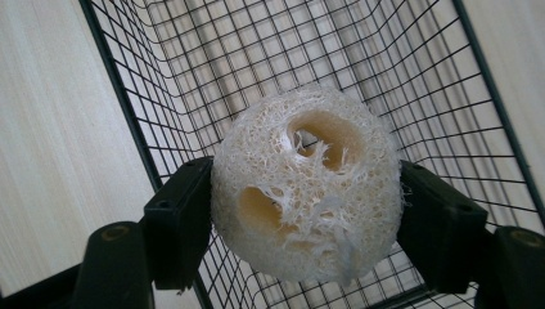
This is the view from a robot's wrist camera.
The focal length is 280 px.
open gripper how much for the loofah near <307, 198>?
5.2 centimeters.
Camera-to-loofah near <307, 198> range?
6.9 centimeters.
